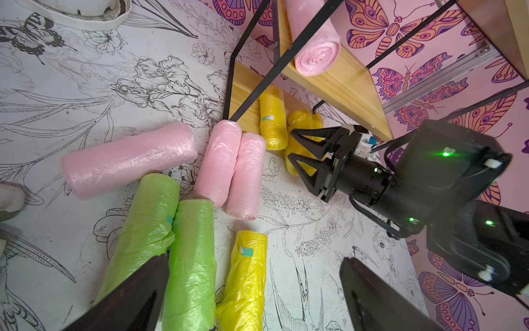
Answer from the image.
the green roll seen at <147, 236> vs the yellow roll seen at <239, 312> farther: the yellow roll
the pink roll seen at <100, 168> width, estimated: 50 mm
